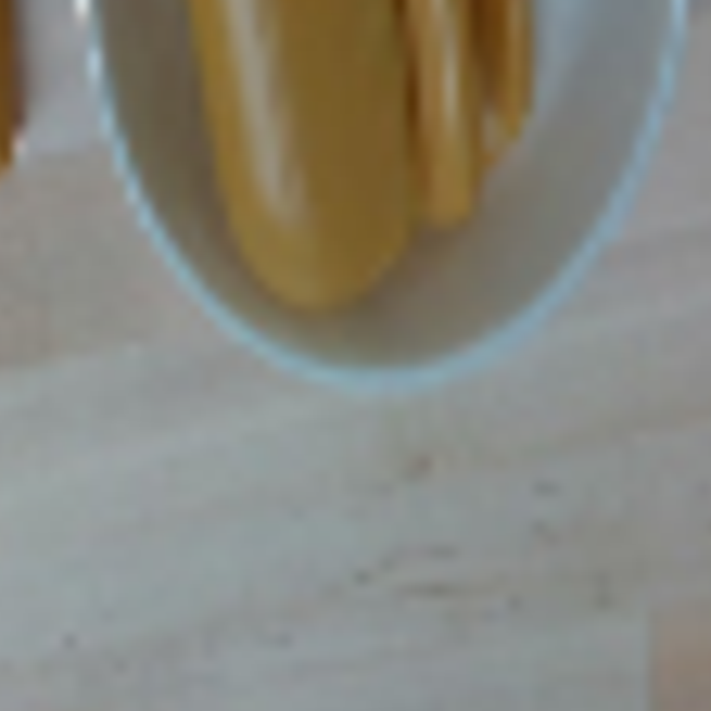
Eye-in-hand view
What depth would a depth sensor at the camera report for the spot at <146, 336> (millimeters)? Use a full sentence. The distance from the camera to the spot at <146, 336> is 350 mm.
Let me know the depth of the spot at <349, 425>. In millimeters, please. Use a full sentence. The distance between the lens and the spot at <349, 425> is 361 mm.
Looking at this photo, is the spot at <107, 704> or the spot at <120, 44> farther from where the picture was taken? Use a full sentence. Between the spot at <120, 44> and the spot at <107, 704>, the one that lies farther from the camera is the spot at <107, 704>.
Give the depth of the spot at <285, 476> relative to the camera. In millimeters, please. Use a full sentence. The distance between the lens and the spot at <285, 476> is 364 mm.
